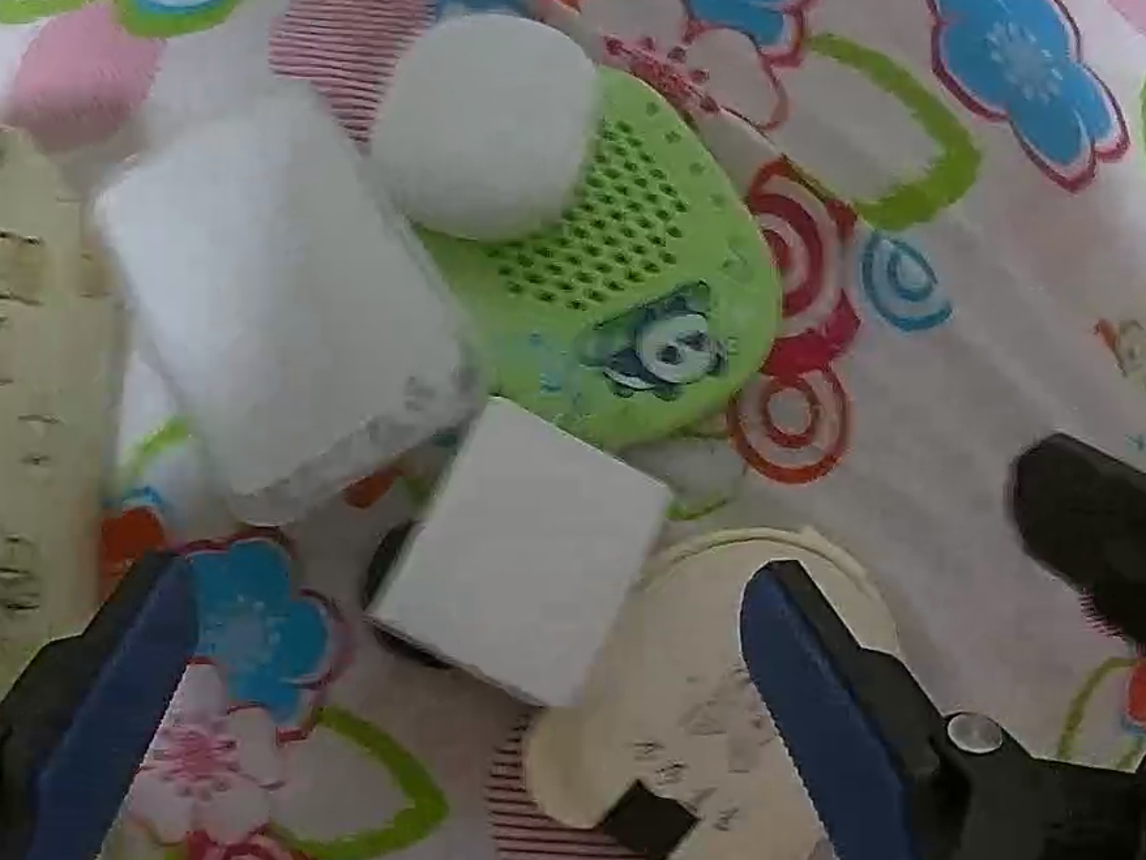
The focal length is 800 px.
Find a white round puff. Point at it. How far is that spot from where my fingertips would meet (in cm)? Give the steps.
Where the fingertips would meet: at (462, 551), depth ≈ 13.1 cm
White round puff: at (490, 124), depth ≈ 16.5 cm
Ahead = object depth - fingertip depth = 16.5 - 13.1 = 3.4 cm
Right of the fingertips ≈ 0.6 cm
Down from the fingertips ≈ -8.1 cm
Distance = √(ahead² + right² + down²) = √(3.4² + 0.6² + (-8.1)²) = 8.8 cm
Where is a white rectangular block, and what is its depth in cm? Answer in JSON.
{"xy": [289, 282], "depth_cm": 15.3}
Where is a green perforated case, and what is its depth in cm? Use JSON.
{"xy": [612, 266], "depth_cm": 17.4}
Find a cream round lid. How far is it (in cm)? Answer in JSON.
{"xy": [719, 724], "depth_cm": 14.2}
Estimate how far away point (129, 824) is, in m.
0.147
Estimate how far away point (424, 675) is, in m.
0.157
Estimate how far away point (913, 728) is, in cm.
7.0
